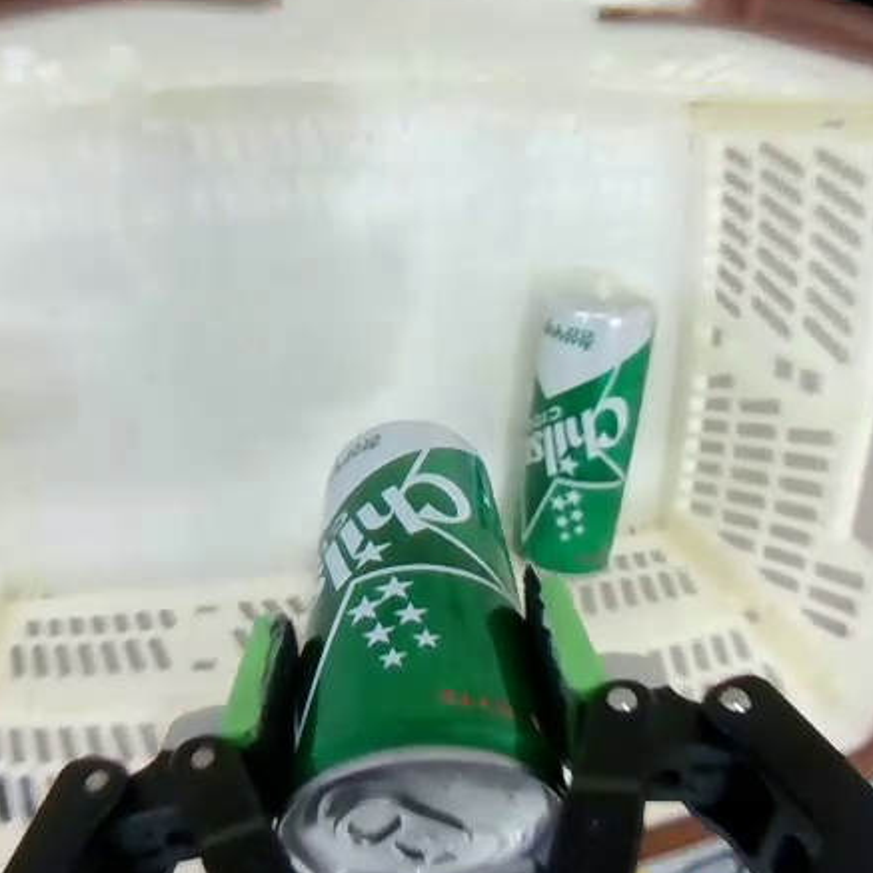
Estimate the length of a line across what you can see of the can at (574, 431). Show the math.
Physical size ≈ 4.9 cm
Endpoints: (530, 425), (633, 440)
Size in pixels = √((633 − 530)² + (440 − 425)²) = 104 px
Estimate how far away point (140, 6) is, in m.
0.103
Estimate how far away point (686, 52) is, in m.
0.155
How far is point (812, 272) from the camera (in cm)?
25.4
